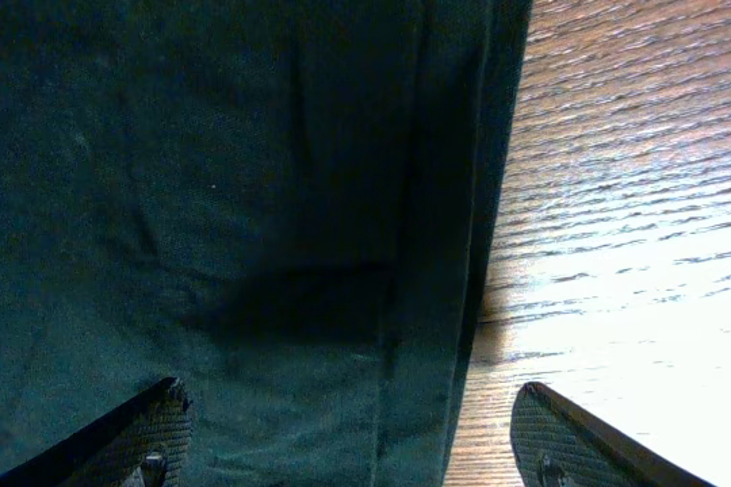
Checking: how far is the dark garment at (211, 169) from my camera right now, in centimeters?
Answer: Depth: 9.7 cm.
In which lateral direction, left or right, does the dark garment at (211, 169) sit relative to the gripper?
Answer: left
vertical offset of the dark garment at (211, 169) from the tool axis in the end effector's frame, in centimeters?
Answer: Looks like 4.5 cm up.
